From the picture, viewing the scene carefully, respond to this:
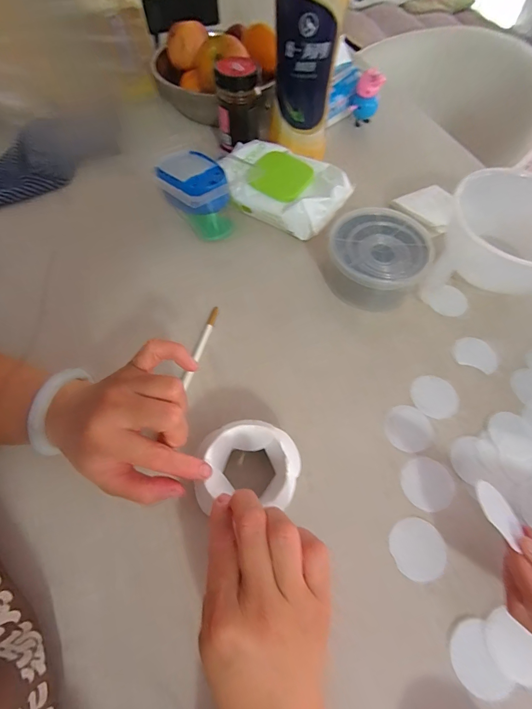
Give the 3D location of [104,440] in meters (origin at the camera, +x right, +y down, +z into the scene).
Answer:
(-0.112, 0.060, 0.246)

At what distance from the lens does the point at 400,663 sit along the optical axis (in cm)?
27.4

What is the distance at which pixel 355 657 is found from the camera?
0.897 ft

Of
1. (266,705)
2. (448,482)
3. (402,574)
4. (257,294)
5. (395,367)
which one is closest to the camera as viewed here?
(266,705)

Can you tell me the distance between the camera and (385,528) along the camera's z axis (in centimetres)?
32.0

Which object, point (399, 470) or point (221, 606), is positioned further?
point (399, 470)

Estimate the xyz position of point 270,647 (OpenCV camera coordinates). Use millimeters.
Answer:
(2, 162, 195)

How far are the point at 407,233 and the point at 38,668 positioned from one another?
1.686 feet

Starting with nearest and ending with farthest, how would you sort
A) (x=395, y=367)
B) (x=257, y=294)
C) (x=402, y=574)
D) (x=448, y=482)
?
(x=402, y=574)
(x=448, y=482)
(x=395, y=367)
(x=257, y=294)

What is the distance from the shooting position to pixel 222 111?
0.505 meters

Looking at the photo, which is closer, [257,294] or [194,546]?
[194,546]

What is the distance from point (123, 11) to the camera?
0.538 metres

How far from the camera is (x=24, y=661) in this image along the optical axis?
0.235 m

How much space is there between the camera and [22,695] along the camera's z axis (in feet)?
0.737

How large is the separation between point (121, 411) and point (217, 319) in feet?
0.632

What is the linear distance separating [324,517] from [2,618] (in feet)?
0.833

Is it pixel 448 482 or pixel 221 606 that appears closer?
pixel 221 606

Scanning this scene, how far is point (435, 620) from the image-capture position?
28.8 centimetres

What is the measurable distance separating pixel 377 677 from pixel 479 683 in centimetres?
7.7

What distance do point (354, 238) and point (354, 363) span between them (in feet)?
0.487

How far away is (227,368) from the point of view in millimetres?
388

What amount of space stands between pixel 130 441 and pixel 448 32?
996 mm

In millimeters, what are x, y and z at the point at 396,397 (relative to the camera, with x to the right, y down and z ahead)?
(139, 45, 377)
